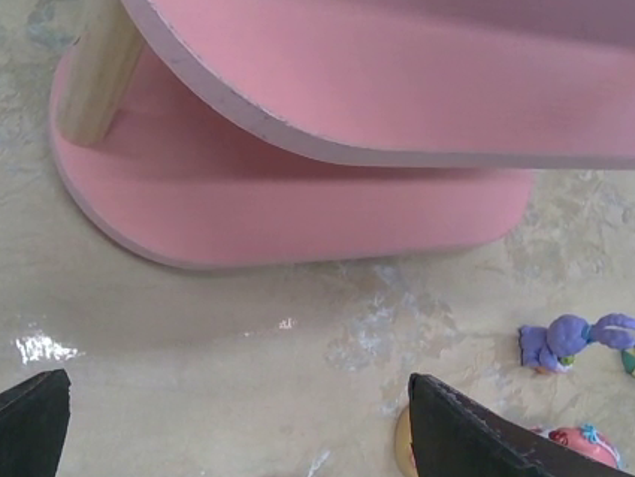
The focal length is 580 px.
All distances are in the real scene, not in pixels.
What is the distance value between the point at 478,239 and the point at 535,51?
0.685 feet

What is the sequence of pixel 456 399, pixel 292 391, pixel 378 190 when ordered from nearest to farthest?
pixel 456 399, pixel 292 391, pixel 378 190

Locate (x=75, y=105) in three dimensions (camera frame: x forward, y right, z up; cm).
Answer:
(29.6, -12.5, 6.9)

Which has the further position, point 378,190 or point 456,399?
point 378,190

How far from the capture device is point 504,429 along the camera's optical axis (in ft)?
0.337

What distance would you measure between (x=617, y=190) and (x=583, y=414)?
0.252 meters

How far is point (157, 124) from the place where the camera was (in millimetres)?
358

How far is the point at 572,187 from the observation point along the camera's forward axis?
603mm

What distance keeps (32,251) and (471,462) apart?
0.295 m

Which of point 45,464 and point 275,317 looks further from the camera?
point 275,317

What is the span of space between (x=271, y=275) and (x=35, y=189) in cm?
16.0

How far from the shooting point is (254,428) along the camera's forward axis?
36.0 centimetres

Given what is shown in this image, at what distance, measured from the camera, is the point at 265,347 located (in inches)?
14.99

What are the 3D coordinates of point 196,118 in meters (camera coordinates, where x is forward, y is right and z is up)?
(0.373, -0.078, 0.076)

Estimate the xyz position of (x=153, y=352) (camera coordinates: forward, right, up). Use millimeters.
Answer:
(342, -100, -69)

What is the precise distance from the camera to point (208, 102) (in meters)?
0.200

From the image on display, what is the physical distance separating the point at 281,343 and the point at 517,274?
0.804 ft

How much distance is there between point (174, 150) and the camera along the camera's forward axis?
0.358 m

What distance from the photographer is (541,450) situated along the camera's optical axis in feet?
0.306

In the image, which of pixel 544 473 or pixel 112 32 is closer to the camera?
pixel 544 473

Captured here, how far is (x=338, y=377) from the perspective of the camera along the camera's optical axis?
0.402 m

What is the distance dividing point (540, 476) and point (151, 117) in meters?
0.324

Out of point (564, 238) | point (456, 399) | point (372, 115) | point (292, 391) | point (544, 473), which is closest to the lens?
point (544, 473)
